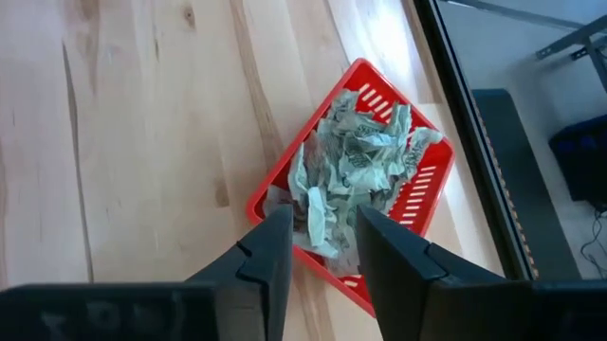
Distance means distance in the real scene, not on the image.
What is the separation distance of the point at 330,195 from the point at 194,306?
0.180m

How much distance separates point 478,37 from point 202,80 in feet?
7.630

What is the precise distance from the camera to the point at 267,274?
2.46 inches

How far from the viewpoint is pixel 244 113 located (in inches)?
9.49

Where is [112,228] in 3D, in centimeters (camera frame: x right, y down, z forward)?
(-11.3, 3.5, 18.3)

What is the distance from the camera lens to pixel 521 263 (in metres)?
0.314

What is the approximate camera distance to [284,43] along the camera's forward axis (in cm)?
27.6

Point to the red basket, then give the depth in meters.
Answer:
(429,185), 0.243 meters

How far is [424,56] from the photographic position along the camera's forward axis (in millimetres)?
363

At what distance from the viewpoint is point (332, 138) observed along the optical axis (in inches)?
9.16

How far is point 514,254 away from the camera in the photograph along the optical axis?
31.7 cm

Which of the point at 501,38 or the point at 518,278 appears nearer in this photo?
the point at 518,278

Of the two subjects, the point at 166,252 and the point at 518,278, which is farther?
the point at 518,278

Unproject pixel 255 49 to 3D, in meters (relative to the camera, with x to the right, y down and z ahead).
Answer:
(-0.039, -0.102, 0.261)

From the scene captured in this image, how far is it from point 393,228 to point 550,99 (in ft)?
9.245

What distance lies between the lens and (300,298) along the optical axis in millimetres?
222

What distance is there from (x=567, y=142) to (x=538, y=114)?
0.256 metres

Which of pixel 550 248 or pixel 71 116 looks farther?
pixel 550 248
